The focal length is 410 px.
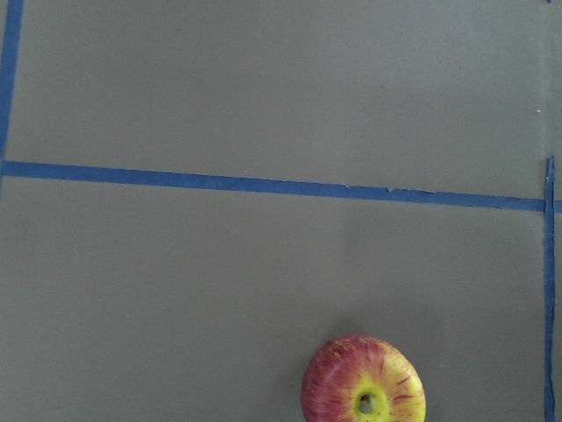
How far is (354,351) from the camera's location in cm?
27.2

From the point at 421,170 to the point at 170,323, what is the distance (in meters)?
0.218

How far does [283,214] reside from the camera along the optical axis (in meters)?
0.299

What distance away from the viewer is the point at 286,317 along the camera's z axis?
294 mm

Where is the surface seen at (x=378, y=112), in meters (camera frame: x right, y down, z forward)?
(0.076, -0.078, 0.315)

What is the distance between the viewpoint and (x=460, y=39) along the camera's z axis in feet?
1.085

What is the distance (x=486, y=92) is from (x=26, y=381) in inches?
15.63

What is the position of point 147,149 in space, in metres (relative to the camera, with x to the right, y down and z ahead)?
(-0.094, -0.045, 0.288)

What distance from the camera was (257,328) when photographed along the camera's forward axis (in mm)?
291

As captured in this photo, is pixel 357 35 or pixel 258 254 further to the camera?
pixel 357 35

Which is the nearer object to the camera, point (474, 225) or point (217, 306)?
point (217, 306)

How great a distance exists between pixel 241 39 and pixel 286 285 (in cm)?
18.5

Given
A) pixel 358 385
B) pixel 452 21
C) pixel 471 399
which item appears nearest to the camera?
pixel 358 385

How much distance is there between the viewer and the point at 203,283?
28.7 centimetres

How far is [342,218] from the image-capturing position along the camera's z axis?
1.003 feet

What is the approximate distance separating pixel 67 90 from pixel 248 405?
254 millimetres

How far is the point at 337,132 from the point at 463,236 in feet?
0.418

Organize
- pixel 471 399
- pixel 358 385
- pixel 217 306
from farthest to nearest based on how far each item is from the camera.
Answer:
pixel 471 399
pixel 217 306
pixel 358 385

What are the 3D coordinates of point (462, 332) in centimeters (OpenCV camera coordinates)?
(13.9, 9.2, 31.2)

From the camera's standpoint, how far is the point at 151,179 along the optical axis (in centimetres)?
28.7

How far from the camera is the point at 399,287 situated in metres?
0.308

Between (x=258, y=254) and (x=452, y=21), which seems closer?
(x=258, y=254)

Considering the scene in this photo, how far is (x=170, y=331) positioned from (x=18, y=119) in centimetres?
17.9
